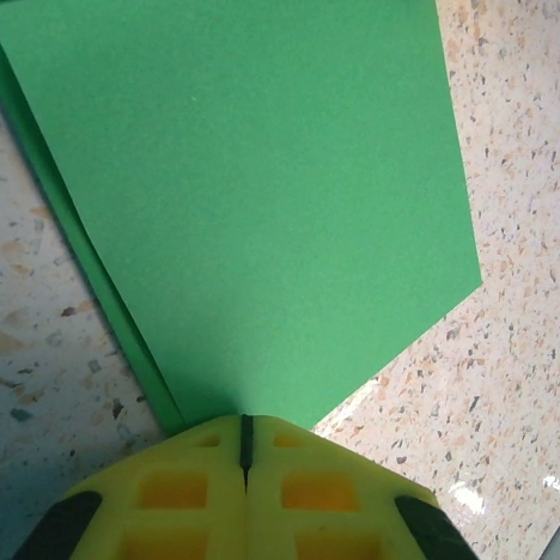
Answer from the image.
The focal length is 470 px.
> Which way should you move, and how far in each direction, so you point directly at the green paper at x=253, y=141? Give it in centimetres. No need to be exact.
Right 0 cm and up 6 cm
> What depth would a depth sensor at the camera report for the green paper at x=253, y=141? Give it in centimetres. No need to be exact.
Around 9 cm
